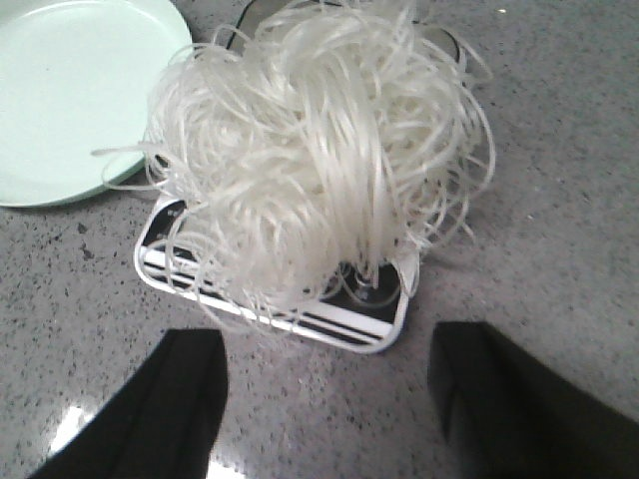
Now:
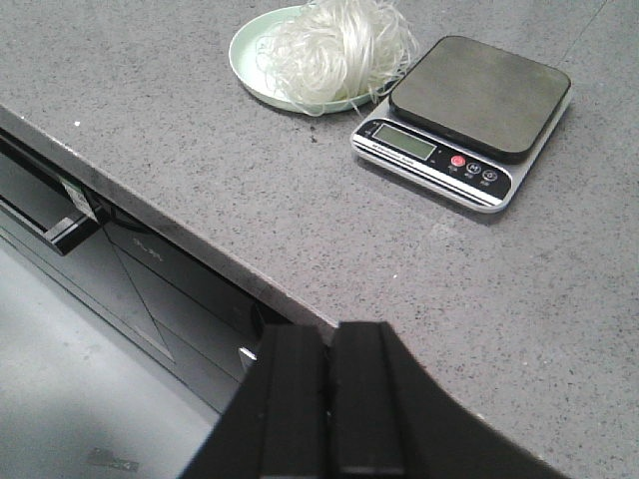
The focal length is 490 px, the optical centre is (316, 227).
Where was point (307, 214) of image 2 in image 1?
hidden
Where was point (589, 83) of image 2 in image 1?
[490, 13]
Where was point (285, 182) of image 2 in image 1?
[52, 360]
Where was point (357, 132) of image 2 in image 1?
[145, 241]
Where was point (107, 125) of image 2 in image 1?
out of view
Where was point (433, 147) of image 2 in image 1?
hidden
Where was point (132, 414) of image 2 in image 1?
hidden
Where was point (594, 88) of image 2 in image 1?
[498, 21]
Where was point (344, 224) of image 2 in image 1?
hidden
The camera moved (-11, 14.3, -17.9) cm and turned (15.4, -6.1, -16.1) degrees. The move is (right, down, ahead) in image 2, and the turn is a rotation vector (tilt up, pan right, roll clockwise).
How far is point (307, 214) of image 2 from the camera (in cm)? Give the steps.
Same point in image 1: hidden, so can't triangulate
Depth by eye ≈ 41.4 cm
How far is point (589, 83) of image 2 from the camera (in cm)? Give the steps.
Same point in image 1: (490, 13)
Lens distortion: small
With the camera's turn undone = (490, 13) rotated by (-15.4, 6.1, 16.1) degrees = (572, 210)
Shift in y = 210 - 83 = 127 px
Pixels from centre = 210 - 227 = -17 px
Depth = (focal length * move down - pixels from centre * move ahead) / shift = (490 * 14.3 - (-17) * (-17.9)) / 127 = (7007 - 304.3) / 127 = 6702.7 / 127 = 52.8 cm
